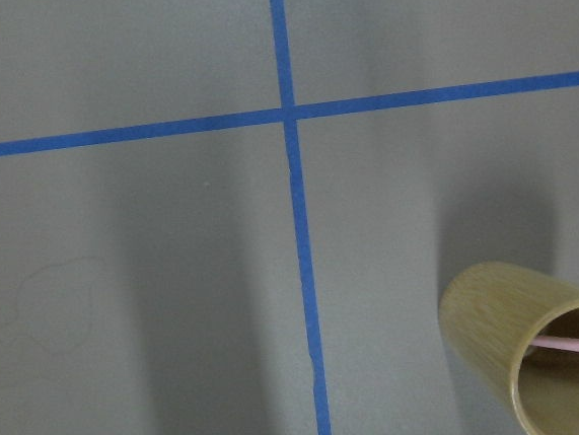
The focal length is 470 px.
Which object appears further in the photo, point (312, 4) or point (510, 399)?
point (312, 4)

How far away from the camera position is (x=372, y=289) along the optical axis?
0.348 metres

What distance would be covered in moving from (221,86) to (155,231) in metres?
0.119

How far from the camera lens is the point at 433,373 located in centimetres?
34.8

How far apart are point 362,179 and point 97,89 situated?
0.685 ft

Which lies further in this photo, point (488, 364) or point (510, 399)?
point (488, 364)

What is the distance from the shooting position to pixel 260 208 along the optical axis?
1.150 feet

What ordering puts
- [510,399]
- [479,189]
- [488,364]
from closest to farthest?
[510,399] → [488,364] → [479,189]

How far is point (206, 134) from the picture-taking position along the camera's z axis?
0.350 m

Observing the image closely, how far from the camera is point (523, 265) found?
13.42 inches

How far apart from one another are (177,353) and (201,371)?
23mm

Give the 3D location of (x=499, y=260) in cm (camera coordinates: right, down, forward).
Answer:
(15.4, 3.1, 34.2)

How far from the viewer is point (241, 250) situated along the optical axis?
0.353 meters

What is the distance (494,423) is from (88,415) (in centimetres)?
31.1

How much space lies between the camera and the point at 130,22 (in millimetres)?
350

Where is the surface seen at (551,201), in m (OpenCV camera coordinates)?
(0.189, -0.012, 0.337)

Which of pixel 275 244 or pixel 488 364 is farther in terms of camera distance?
pixel 275 244

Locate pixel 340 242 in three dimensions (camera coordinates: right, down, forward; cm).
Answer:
(3.8, 1.9, 34.8)

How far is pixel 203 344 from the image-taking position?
0.358 m

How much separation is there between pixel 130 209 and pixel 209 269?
7.5 centimetres

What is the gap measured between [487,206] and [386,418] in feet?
0.575

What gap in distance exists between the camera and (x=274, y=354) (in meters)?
0.355

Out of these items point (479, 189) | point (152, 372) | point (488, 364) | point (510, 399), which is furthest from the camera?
point (152, 372)
